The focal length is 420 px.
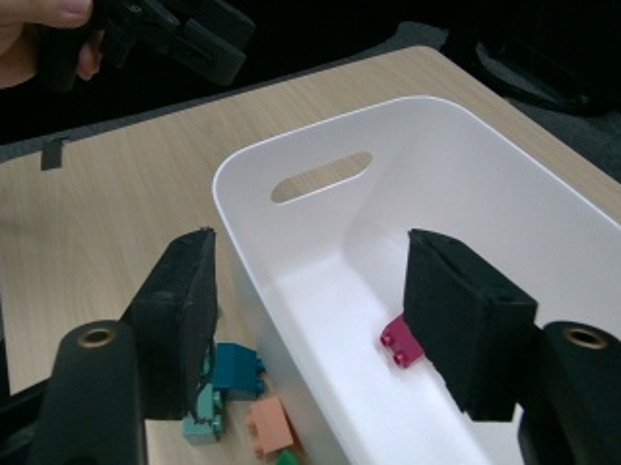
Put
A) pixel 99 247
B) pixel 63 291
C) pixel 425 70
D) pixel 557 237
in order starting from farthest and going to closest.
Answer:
1. pixel 425 70
2. pixel 99 247
3. pixel 63 291
4. pixel 557 237

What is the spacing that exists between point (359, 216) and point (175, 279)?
0.303 metres

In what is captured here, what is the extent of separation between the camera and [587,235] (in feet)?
0.805

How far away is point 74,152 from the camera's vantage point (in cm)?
44.6

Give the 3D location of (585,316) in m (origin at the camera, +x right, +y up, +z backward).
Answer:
(0.162, -0.050, -0.263)

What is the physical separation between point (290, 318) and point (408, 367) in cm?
9.7

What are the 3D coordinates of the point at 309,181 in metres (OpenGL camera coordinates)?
(-0.002, 0.054, -0.443)

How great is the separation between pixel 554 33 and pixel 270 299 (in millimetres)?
1711

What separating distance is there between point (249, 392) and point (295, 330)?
0.063 m

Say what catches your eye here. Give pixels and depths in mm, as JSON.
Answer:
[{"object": "magenta brick", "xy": [402, 343], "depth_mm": 317}]

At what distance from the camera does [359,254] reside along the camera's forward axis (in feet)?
1.250

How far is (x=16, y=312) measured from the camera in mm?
328

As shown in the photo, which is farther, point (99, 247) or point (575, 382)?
point (99, 247)

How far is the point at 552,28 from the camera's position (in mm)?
1580

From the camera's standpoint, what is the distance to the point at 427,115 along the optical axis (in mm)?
299

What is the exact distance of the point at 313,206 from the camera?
32.3cm

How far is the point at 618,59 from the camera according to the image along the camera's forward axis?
1489mm

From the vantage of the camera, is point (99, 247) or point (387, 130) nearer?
point (387, 130)
